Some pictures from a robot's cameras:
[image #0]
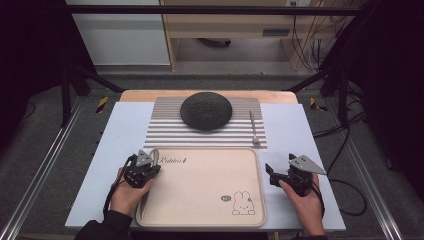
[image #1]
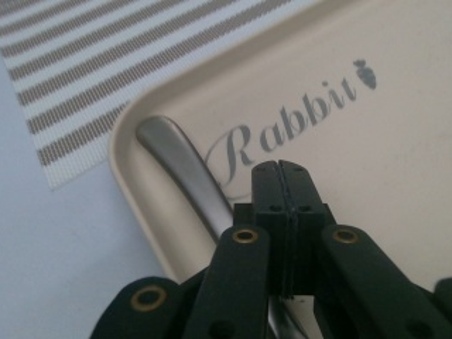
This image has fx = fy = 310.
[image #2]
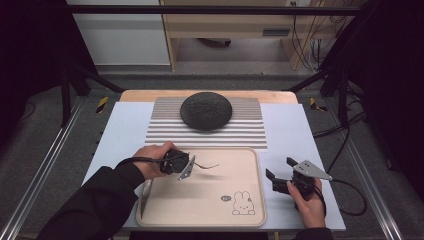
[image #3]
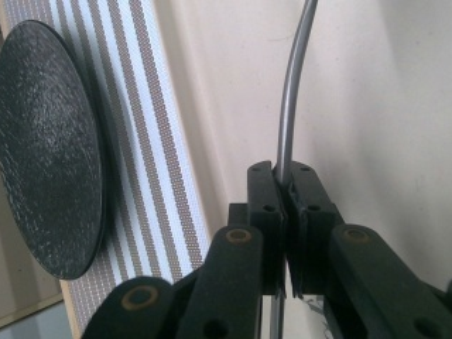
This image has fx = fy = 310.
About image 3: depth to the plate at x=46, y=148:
11.2 inches.
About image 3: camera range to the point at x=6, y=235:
45.7 inches.
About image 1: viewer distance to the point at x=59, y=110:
6.5 inches.
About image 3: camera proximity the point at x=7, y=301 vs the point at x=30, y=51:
The point at x=30, y=51.
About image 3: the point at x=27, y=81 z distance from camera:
10.9 inches.
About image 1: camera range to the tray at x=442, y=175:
4.6 inches.
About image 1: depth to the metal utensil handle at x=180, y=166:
5.1 inches.
